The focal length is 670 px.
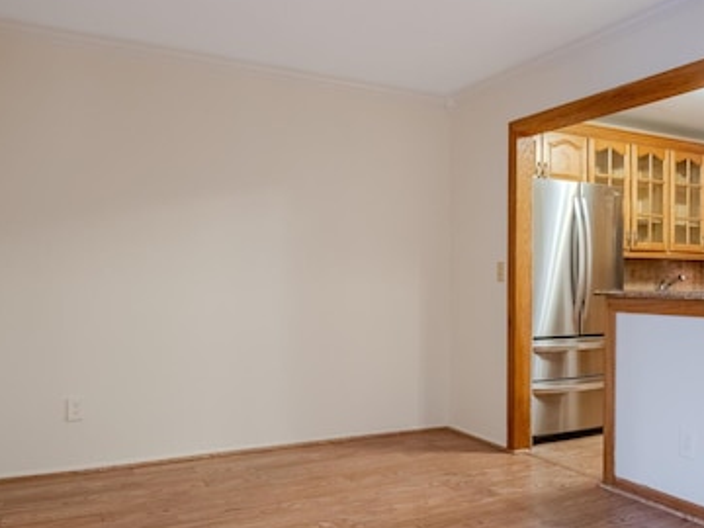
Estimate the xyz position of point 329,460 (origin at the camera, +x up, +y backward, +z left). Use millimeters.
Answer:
(-1174, -4027, 123)

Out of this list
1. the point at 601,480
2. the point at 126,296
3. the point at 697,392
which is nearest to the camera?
the point at 697,392

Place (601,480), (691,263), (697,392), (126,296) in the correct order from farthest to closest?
1. (691,263)
2. (126,296)
3. (601,480)
4. (697,392)

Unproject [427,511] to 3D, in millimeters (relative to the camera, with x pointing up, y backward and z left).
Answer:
(-1152, -3063, -352)

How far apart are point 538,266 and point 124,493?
2723mm

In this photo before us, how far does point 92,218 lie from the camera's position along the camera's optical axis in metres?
3.99

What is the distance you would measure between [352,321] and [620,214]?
2066mm

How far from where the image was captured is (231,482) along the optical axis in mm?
3648

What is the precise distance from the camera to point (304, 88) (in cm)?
448

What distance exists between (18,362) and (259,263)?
1.37 m

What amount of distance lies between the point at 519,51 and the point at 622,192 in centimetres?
169

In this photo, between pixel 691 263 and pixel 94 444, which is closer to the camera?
pixel 94 444

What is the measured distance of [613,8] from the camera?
3120 mm

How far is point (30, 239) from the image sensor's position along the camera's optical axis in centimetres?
387

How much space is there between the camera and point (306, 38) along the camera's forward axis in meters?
3.81

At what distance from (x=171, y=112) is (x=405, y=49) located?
141 cm

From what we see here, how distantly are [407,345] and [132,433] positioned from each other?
1.81 m

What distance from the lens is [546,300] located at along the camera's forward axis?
14.2 feet

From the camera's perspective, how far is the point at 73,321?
3.93 m

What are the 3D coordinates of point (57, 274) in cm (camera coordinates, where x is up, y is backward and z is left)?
(-7, -391, 155)

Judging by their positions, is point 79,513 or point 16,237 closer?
point 79,513

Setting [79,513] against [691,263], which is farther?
[691,263]

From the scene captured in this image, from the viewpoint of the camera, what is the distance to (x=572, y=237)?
4419 millimetres
